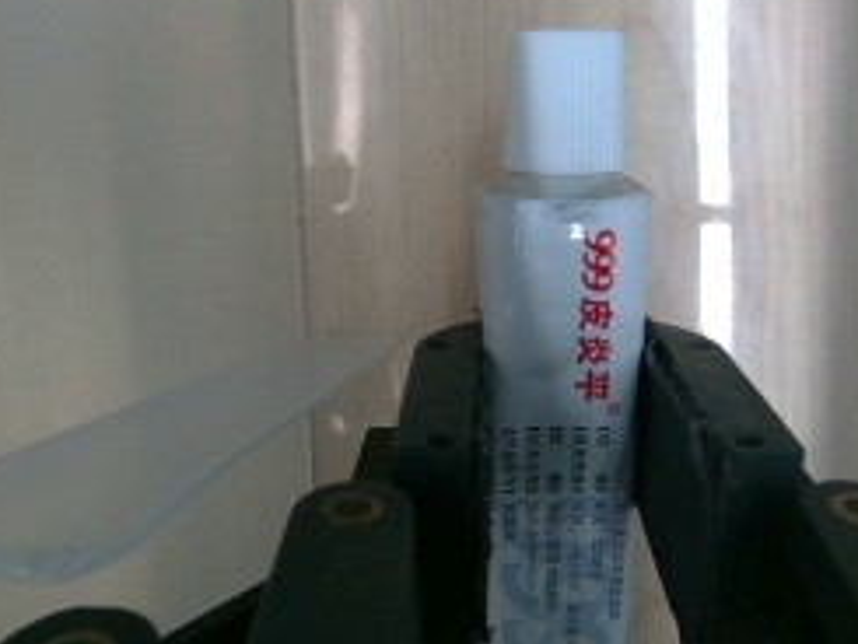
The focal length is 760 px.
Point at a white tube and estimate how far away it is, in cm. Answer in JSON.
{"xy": [562, 211], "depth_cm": 8.3}
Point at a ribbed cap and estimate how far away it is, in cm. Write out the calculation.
Position in the image: (565, 64)
Opposite edges: (565, 33), (565, 173)
Span in the image = 173 − 33 = 140 px
Real span ≈ 1.5 cm
Distance from the camera = focal length × real span / span in the image = 760 × 1.5 / 140 = 8.1 cm
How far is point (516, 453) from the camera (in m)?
0.09
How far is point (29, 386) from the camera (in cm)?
13.4
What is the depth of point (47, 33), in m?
0.12
